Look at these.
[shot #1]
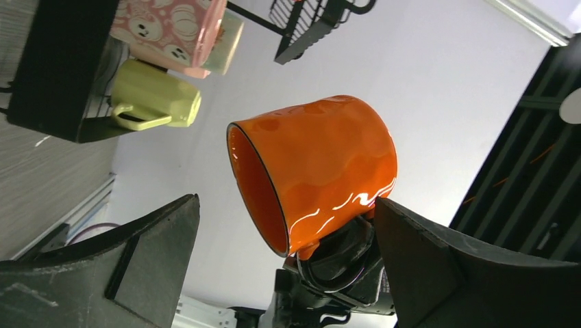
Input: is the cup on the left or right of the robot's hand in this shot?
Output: Left.
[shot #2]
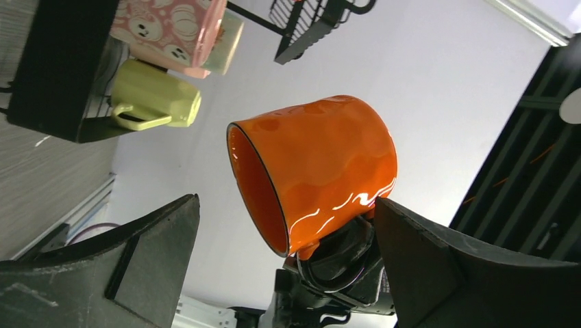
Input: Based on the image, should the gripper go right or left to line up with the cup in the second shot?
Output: Left.
